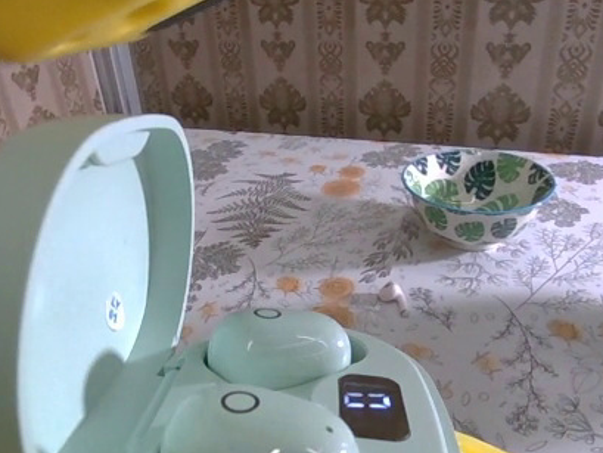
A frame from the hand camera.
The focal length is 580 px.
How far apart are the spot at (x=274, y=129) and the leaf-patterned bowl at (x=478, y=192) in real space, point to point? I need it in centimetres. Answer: It comes to 36.6 centimeters.
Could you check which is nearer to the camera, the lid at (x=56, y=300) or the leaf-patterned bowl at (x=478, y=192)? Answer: The lid is closer.
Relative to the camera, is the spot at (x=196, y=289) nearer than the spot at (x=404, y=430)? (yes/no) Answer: no
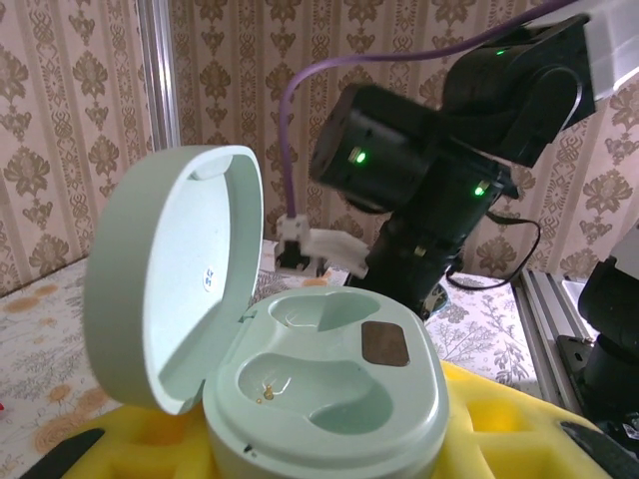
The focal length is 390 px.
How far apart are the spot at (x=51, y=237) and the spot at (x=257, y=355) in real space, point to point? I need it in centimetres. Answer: It comes to 69.9 centimeters.
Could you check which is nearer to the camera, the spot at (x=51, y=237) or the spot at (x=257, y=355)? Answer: The spot at (x=257, y=355) is closer.
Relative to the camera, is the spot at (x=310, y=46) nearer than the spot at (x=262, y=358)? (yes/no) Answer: no
